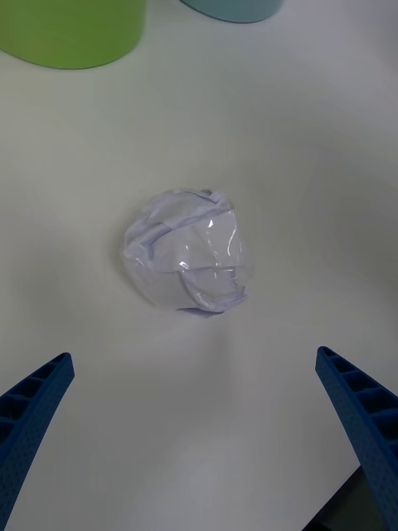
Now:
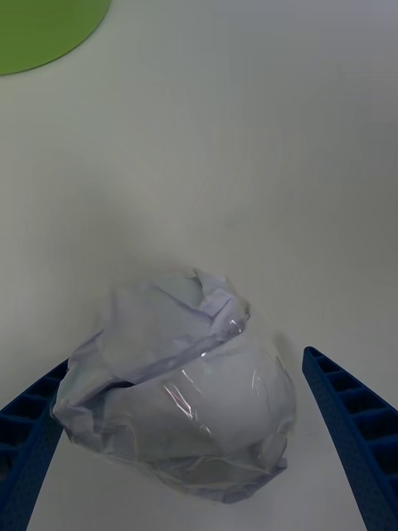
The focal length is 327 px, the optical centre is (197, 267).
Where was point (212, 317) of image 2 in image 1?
[215, 202]
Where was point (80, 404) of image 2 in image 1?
[142, 243]
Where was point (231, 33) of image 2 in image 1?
[225, 65]
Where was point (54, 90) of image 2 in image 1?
[104, 83]
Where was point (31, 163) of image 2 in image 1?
[87, 128]
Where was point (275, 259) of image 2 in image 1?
[245, 208]
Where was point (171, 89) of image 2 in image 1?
[183, 94]
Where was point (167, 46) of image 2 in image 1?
[182, 66]
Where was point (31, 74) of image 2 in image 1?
[89, 70]
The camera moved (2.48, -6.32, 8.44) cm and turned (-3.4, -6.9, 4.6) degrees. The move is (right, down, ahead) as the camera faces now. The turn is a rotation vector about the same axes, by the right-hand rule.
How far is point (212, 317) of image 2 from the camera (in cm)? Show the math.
Match in image 1: (215, 202)
Lens distortion: small
Corrected for the turn = (215, 202) rotated by (3.4, 6.9, -4.6) degrees = (249, 178)
Disparity in y = 178 − 317 = -139 px
Pixels from centre = 178 − 267 = -89 px
Depth = (focal length × move down − pixels from centre × move ahead) / disparity = (327 × (-6.32) − (-89) × 8.44) / (-139) = (-2066.64 − (-751.16)) / (-139) = -1315.48 / (-139) = 9.5 cm
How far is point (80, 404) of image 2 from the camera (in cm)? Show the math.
Match in image 1: (142, 243)
Lens distortion: small
Corrected for the turn = (142, 243) rotated by (3.4, 6.9, -4.6) degrees = (179, 227)
Disparity in y = 227 − 404 = -177 px
Pixels from centre = 227 − 267 = -40 px
Depth = (focal length × move down − pixels from centre × move ahead) / disparity = (327 × (-6.32) − (-40) × 8.44) / (-177) = (-2066.64 − (-337.6)) / (-177) = -1729.04 / (-177) = 9.8 cm
